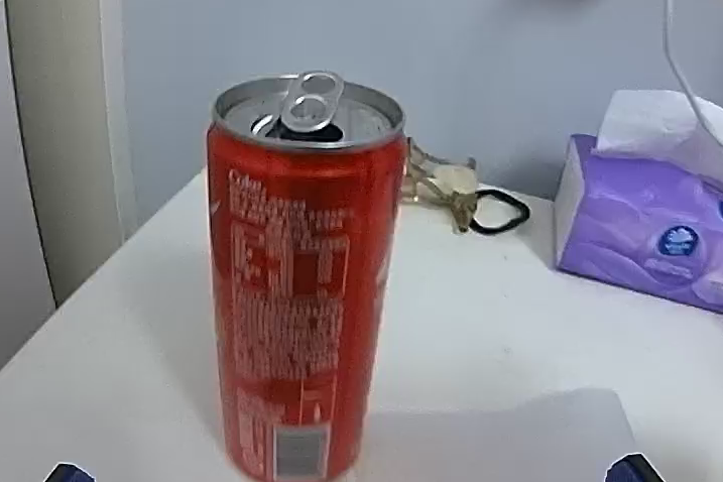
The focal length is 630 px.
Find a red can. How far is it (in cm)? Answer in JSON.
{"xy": [306, 153], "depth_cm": 14.8}
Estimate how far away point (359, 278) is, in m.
0.17
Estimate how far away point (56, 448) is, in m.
0.24
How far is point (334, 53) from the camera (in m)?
0.44
